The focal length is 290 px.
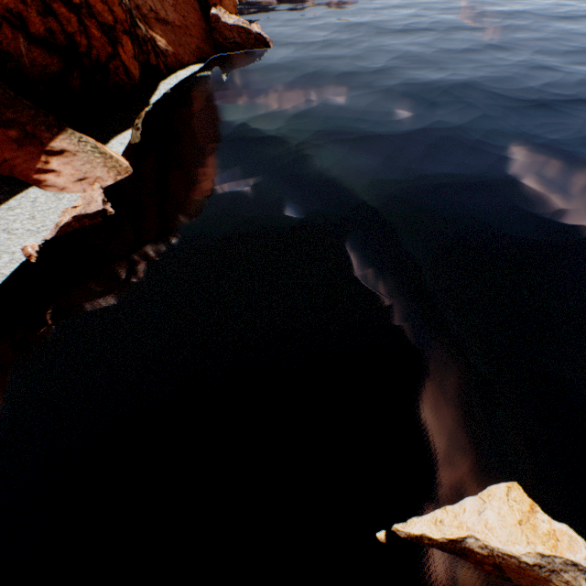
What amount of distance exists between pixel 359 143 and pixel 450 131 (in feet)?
17.5

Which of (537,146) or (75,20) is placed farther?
(75,20)

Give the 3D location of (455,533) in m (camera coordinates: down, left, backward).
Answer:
(4.49, -3.04, -5.48)

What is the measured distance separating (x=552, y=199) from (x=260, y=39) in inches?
1095

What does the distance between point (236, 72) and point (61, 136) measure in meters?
15.4

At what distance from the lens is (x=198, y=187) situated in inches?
526

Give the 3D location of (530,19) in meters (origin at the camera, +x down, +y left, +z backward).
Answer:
(-30.52, -26.53, -32.72)

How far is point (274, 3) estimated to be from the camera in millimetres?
41594

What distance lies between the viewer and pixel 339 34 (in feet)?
98.8

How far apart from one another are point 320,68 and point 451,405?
2646 centimetres

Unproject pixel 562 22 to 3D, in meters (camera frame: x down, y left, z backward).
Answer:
(-29.32, -29.22, -31.75)

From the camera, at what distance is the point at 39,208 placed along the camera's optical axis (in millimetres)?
11969

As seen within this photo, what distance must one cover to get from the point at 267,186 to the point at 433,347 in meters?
9.62

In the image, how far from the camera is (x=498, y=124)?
16750 mm

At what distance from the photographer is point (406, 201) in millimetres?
12391

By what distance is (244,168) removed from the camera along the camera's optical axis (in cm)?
1428

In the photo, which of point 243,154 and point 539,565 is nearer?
point 539,565

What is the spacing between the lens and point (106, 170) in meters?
13.7

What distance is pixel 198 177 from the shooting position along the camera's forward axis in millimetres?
13891

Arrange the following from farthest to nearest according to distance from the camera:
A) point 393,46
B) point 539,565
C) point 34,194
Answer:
point 393,46 → point 34,194 → point 539,565

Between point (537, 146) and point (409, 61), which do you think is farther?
point (409, 61)

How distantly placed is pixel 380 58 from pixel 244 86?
494 inches

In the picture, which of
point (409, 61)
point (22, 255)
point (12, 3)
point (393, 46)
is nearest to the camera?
point (22, 255)
